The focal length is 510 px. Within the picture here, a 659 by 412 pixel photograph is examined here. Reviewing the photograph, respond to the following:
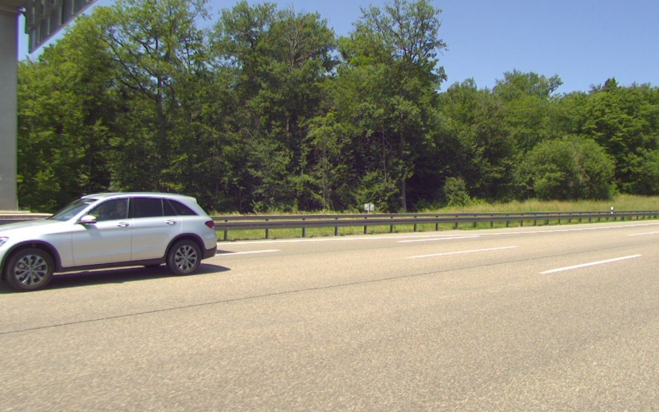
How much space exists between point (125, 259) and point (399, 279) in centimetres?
521

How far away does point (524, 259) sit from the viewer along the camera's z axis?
13.8 m

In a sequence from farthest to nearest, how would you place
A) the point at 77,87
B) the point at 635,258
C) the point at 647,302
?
the point at 77,87 > the point at 635,258 > the point at 647,302

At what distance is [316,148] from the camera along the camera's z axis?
56.8 meters

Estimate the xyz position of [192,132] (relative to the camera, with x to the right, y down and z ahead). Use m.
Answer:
(-14.92, -7.69, 54.66)

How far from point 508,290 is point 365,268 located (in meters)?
3.54

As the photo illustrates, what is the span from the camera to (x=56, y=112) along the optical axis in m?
49.5

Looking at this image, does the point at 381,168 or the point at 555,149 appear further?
the point at 555,149

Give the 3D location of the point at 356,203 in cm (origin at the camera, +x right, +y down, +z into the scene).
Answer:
(294, -26, 5770)

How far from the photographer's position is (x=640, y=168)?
82.2 metres

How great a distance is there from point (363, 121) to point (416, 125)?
19.7ft

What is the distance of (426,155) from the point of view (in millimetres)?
61216

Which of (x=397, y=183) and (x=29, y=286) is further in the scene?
(x=397, y=183)

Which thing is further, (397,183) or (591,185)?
(591,185)

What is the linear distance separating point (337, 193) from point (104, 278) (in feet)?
166

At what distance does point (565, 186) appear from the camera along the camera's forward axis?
75910 mm

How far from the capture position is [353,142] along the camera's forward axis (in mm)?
60815

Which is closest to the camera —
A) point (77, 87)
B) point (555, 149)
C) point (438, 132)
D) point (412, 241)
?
point (412, 241)

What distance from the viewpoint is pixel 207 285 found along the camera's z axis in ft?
29.7

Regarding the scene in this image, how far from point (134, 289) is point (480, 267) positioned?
7.56m

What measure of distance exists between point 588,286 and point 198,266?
292 inches

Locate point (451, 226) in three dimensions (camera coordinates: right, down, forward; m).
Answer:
(7.34, 1.17, 31.32)

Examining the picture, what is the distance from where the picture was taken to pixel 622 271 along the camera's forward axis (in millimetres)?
11591
